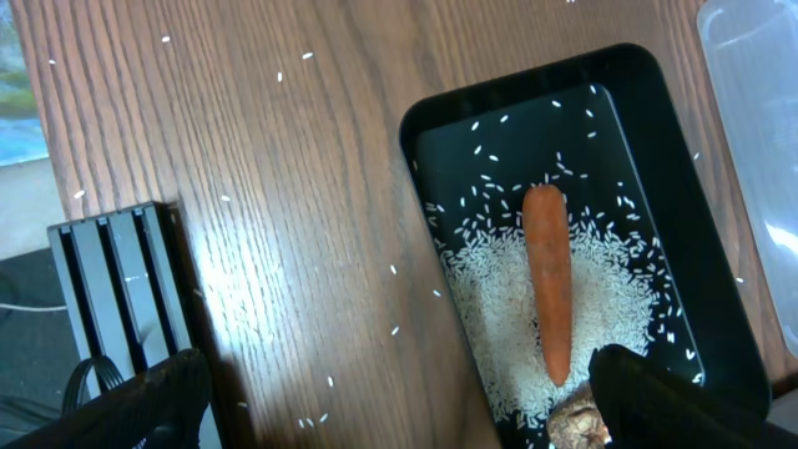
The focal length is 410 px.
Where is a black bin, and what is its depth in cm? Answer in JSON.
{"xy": [435, 137], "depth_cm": 28.0}
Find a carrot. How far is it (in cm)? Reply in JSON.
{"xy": [546, 281], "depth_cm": 26.0}
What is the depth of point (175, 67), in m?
0.263
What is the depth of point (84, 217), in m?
0.250
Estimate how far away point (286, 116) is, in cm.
27.1
